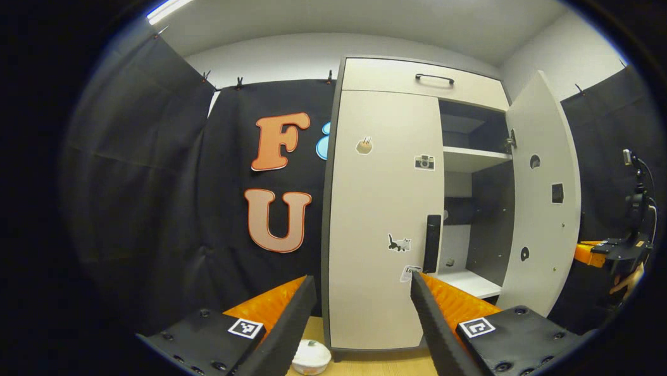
Input: For the spot at column 455, row 273 and the spot at column 307, row 197, whose distance to the camera is larger?
Output: The spot at column 307, row 197.
Input: The spot at column 367, row 191: less than 30 cm from camera?
Output: No.
Input: Depth reading at the spot at column 350, row 198?
Output: 43.9 cm.
Input: The spot at column 363, row 151 to the spot at column 350, row 198, how far?
Output: That's roughly 12.3 cm.
Input: Give an estimate of the distance between the spot at column 331, row 321 and the spot at column 488, row 261.
Output: Close to 54.6 cm.
